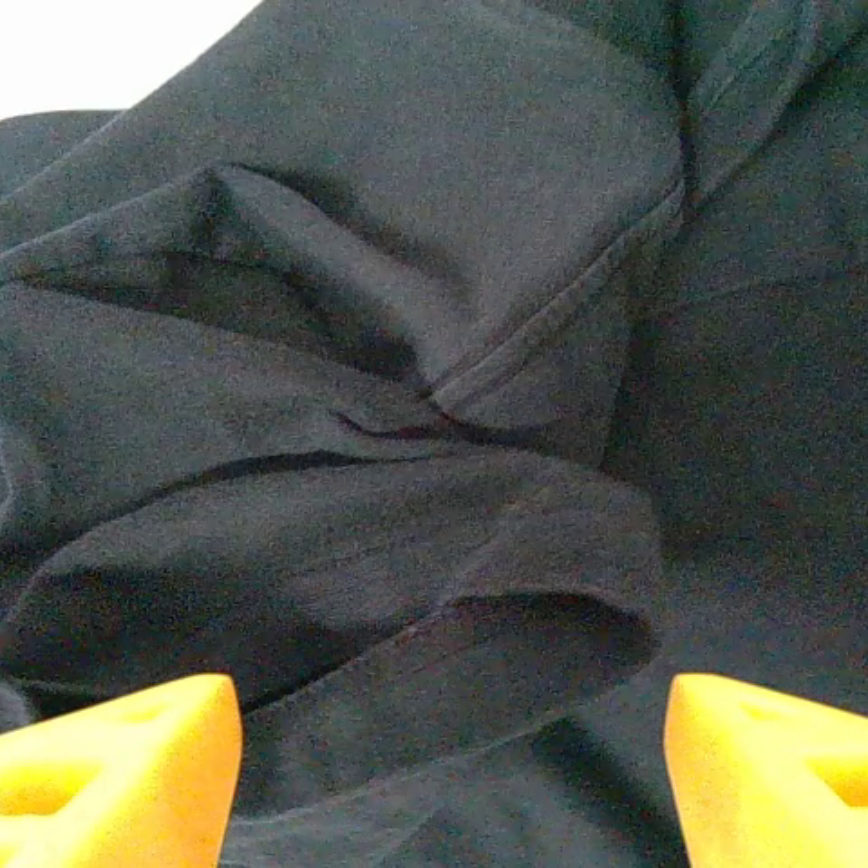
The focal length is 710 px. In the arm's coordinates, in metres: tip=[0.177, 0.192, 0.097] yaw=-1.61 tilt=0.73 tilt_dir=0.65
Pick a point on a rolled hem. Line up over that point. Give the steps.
Rolled hem: at (465, 615)
Spot straight below the gripper: (546, 663)
Offset right in the image ≈ -0.012 m
Offset up in the image ≈ 0.008 m
Image right, in the arm's axes = (cos(yaw), sin(yaw)) = (cos(-1.61), sin(-1.61)) = (-0.039, -0.999)
Image up, in the arm's axes = (-sin(yaw), cos(yaw)) = (0.999, -0.039)
Move = offset right · image right + offset up · image up = -0.012 · (-0.039, -0.999) + 0.008 · (0.999, -0.039) = (0.008, 0.012) m
Target = tip + move = (0.177, 0.192) + (0.008, 0.012) = (0.185, 0.204) m
Length of the move = √(0.008² + 0.012²) = 0.014 m
Lined up to begin with (within 0.02 m)? 0.014 < 0.02, so yes
